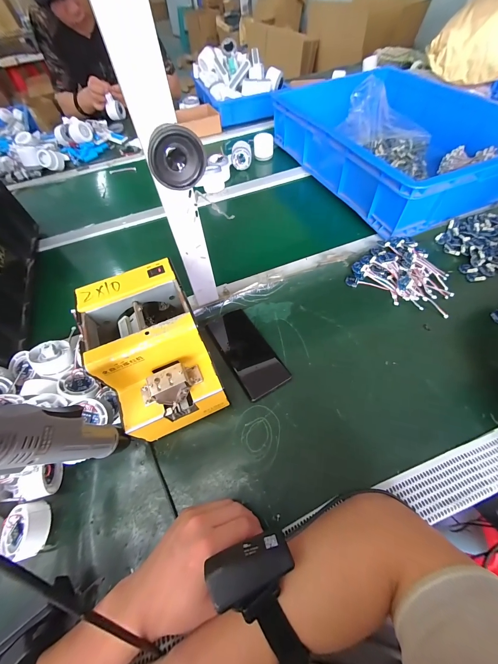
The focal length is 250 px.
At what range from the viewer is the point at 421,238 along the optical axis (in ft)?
1.736

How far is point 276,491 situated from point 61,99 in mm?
1554

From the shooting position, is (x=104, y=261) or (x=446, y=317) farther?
(x=104, y=261)

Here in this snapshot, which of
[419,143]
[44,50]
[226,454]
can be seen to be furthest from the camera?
[44,50]

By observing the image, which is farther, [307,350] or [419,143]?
[419,143]

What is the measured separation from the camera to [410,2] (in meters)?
1.364

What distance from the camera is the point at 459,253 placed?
1.630 feet

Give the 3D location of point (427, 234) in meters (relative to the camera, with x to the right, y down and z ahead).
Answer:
(0.380, -0.207, 0.529)

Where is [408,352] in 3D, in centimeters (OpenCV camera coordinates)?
(25.8, 3.3, 40.3)

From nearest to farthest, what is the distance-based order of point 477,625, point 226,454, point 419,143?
point 477,625, point 226,454, point 419,143

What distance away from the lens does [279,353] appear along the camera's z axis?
16.33 inches

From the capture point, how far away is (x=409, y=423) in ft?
1.145

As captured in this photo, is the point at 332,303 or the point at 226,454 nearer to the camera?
the point at 226,454

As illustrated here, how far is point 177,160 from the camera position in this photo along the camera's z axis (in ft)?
0.816

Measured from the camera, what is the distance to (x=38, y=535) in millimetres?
282

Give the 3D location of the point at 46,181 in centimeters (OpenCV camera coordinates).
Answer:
(-63.7, -47.3, 78.0)

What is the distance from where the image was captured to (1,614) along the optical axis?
0.274 m

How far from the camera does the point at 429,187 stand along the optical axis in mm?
433

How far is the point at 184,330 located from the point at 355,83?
2.763 feet

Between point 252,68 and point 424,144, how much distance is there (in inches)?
26.43

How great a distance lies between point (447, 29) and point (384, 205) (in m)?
0.740

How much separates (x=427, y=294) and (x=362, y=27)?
225.1cm

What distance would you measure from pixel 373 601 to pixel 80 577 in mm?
305
